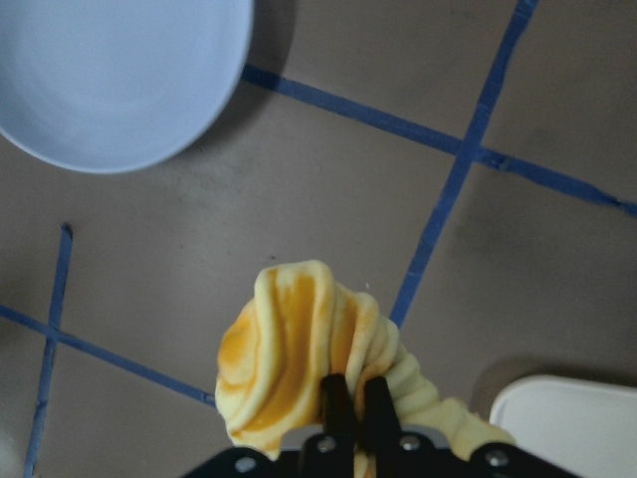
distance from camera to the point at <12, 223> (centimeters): 34.2
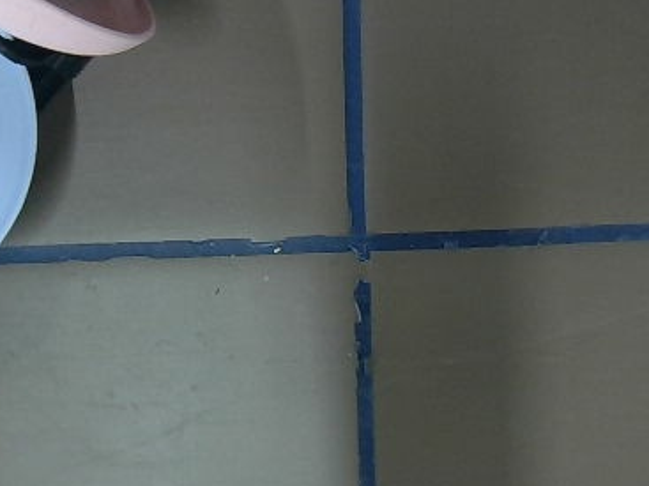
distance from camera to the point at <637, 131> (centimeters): 47.5
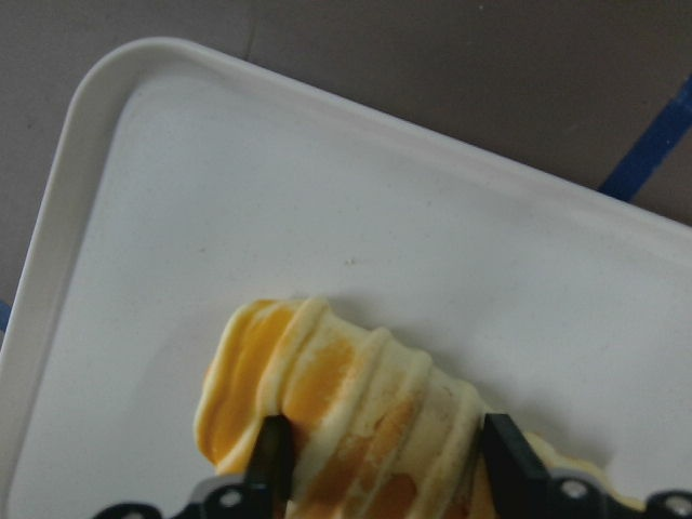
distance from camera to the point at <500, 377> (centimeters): 16.3
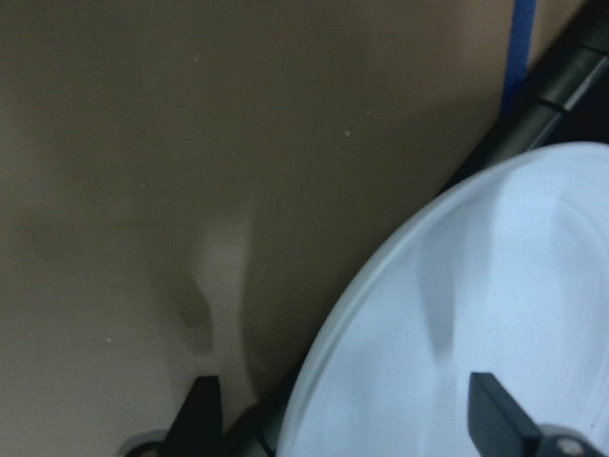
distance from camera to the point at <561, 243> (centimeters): 18.3
